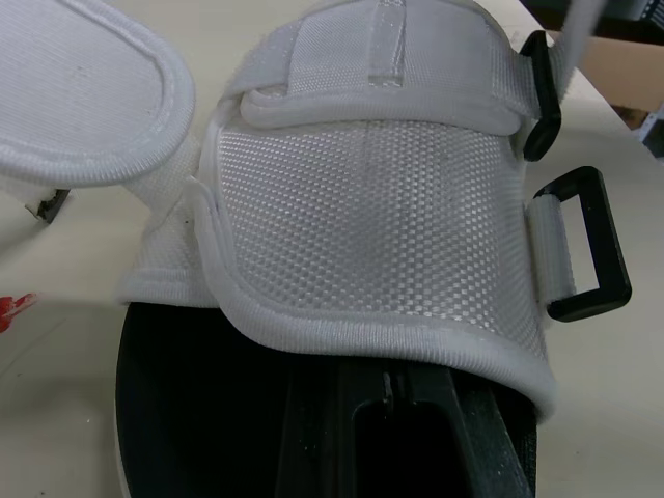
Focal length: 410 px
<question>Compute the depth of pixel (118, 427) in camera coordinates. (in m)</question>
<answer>0.092</answer>
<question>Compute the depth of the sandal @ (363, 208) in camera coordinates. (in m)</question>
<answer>0.077</answer>
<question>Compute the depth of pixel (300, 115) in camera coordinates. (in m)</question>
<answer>0.090</answer>
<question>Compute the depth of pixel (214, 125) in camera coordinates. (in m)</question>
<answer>0.094</answer>
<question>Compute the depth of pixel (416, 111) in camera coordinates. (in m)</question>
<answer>0.086</answer>
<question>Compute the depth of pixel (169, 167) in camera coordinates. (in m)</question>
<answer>0.093</answer>
